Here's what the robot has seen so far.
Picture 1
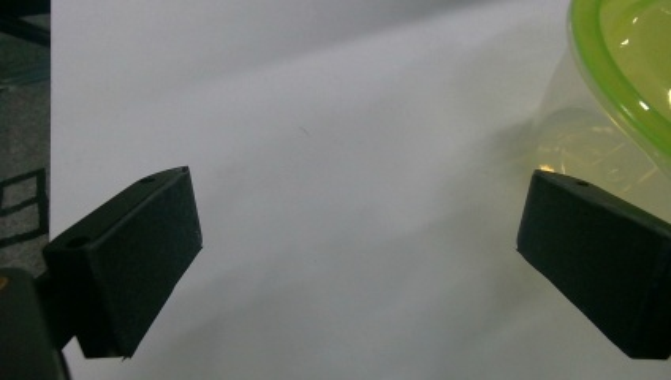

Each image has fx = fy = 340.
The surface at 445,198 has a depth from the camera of fourteen centimetres.
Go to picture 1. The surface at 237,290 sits twelve centimetres from the camera.
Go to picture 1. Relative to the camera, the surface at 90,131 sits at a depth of fifteen centimetres.
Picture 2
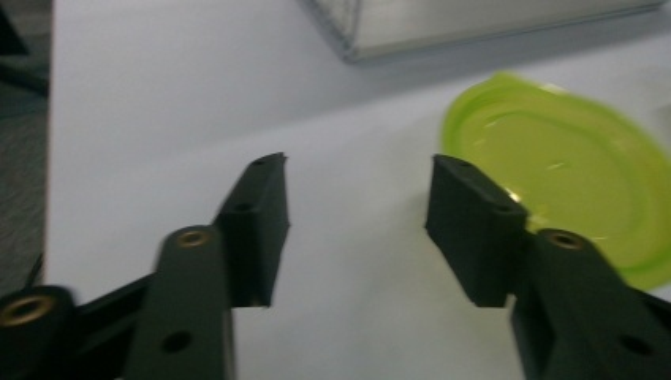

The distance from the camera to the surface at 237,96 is twenty-four centimetres.
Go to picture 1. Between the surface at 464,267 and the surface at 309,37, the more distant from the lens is the surface at 309,37.
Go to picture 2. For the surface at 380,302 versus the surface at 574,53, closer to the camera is the surface at 380,302.
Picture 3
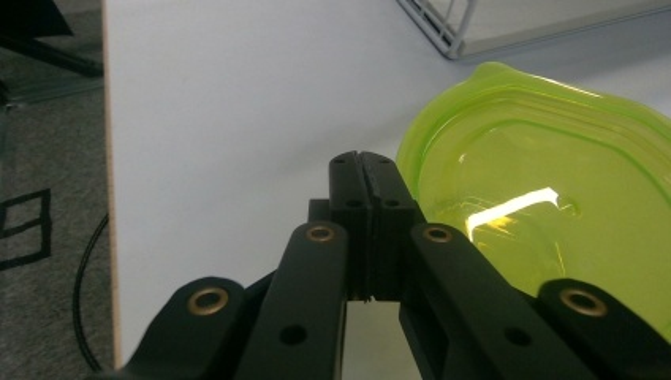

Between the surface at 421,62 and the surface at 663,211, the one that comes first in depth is the surface at 663,211.
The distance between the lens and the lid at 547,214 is sixteen centimetres.
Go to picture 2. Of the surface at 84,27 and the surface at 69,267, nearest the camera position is the surface at 69,267.
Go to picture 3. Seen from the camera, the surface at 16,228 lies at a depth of eighty-four centimetres.
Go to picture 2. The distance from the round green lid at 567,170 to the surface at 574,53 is twenty-one centimetres.
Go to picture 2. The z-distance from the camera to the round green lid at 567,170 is eighteen centimetres.
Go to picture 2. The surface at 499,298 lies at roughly eight centimetres from the camera.
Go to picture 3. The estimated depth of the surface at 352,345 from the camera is fourteen centimetres.
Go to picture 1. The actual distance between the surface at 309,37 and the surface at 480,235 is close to thirteen centimetres.
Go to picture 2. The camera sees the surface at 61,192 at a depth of nineteen centimetres.
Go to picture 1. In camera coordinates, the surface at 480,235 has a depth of thirteen centimetres.
